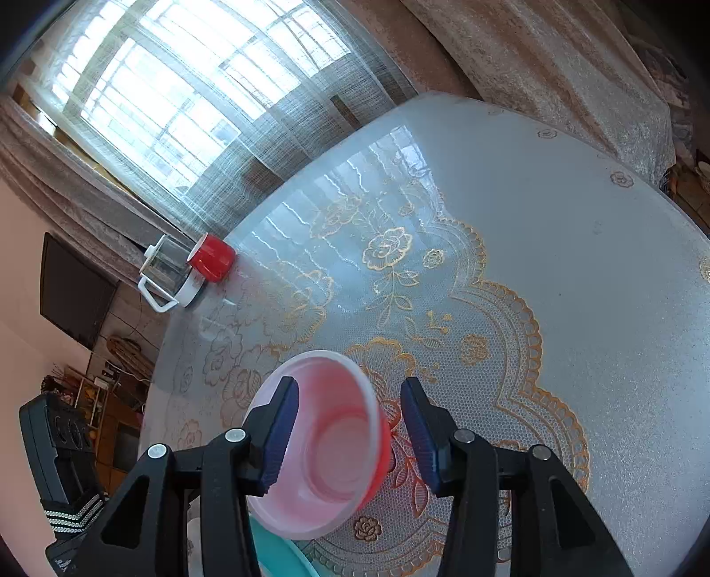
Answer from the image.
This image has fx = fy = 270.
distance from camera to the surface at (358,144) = 49.7 centimetres
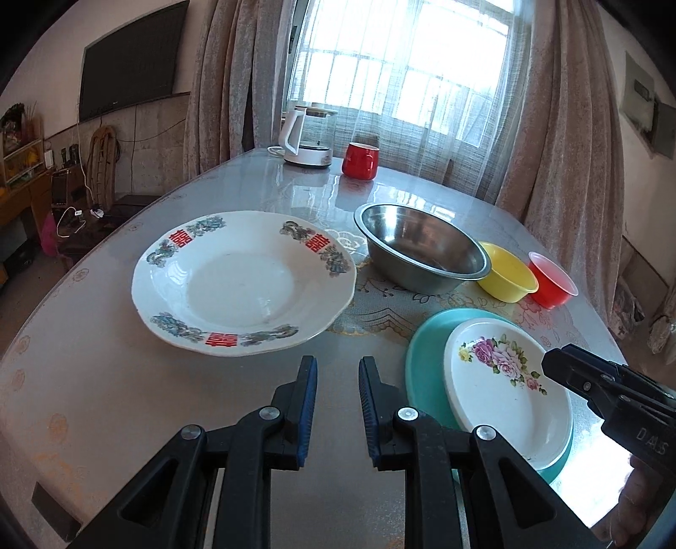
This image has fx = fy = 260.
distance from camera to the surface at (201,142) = 95.6 centimetres
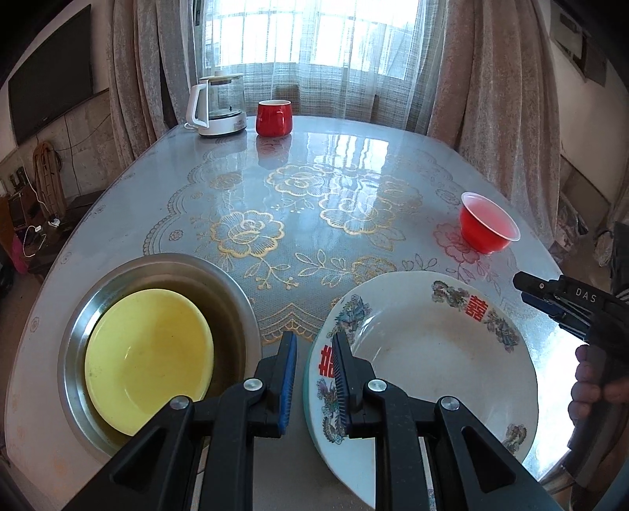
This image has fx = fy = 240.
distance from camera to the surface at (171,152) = 45.4 centimetres
